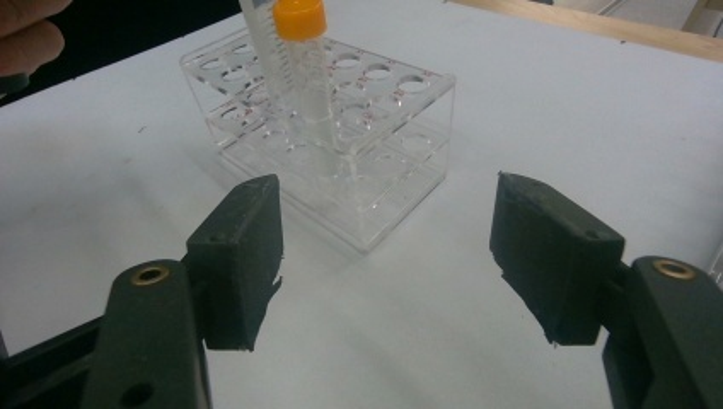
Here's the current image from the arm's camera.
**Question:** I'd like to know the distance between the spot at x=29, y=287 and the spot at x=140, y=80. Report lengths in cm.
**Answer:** 23.7

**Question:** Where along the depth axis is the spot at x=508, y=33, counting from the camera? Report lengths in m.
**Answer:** 0.375

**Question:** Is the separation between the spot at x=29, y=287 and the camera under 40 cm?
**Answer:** yes

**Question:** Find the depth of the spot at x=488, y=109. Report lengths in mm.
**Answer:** 292

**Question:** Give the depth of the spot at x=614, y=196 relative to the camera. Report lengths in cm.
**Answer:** 22.3

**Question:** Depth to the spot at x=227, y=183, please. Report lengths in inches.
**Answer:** 10.3

